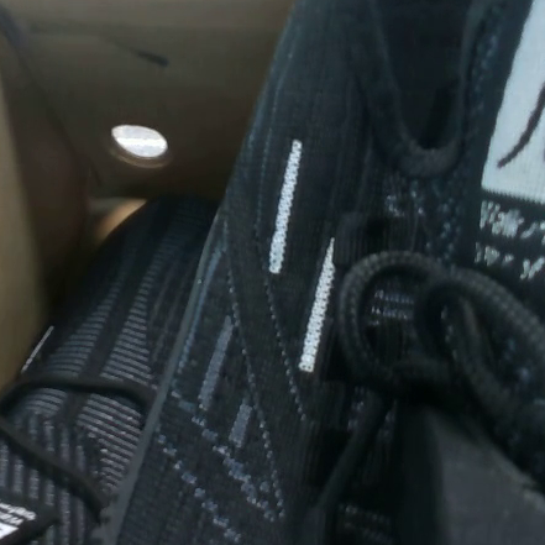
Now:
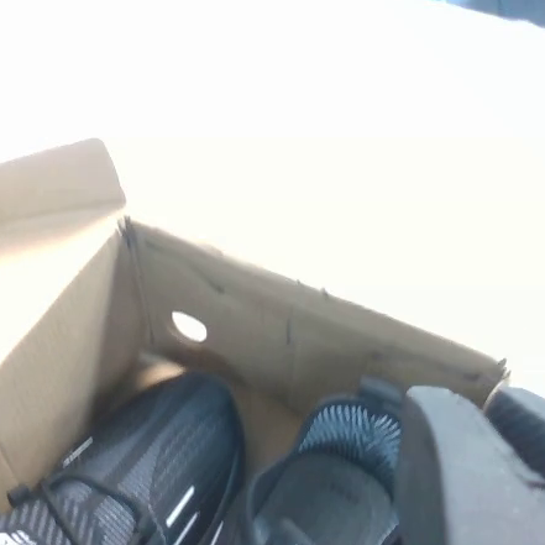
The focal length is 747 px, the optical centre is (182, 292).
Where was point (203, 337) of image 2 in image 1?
[163, 149]
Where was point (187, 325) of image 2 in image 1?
[137, 141]
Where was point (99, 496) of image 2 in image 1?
[79, 398]
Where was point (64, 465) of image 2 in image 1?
[22, 373]
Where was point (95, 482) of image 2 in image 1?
[67, 381]
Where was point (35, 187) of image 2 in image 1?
out of view
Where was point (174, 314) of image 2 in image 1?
[116, 132]
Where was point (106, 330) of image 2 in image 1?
[26, 179]
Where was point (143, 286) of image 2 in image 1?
[56, 102]
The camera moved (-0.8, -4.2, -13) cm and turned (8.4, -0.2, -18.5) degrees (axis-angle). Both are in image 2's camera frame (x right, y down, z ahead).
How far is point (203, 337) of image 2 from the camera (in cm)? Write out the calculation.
Same point in image 1: (163, 149)
Lens distortion: small
Corrected for the turn = (163, 149) rotated by (-8.4, 0.2, 18.5) degrees = (194, 260)
Shift in y = 260 - 337 = -77 px
Pixels from centre = 260 - 292 = -32 px
Depth = (focal length × move down - pixels from centre × move ahead) / shift = (747 × (-4.2) - (-32) × (-13)) / (-77) = (-3137.4 - 416) / (-77) = -3553.4 / (-77) = 46.1 cm
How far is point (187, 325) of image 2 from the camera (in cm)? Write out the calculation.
Same point in image 1: (137, 141)
Lens distortion: small
Corrected for the turn = (137, 141) rotated by (-8.4, 0.2, 18.5) degrees = (172, 245)
Shift in y = 245 - 325 = -80 px
Pixels from centre = 245 - 292 = -47 px
Depth = (focal length × move down - pixels from centre × move ahead) / shift = (747 × (-4.2) - (-47) × (-13)) / (-80) = (-3137.4 - 611) / (-80) = -3748.4 / (-80) = 46.9 cm
